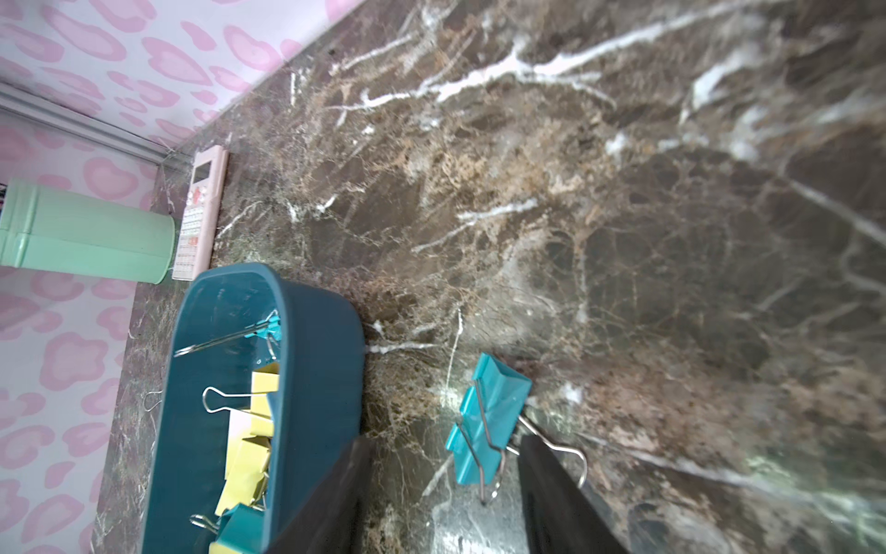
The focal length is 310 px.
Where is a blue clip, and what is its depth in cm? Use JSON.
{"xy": [503, 385], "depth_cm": 13.6}
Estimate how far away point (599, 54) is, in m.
0.151
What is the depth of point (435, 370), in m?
0.180
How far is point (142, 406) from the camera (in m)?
0.466
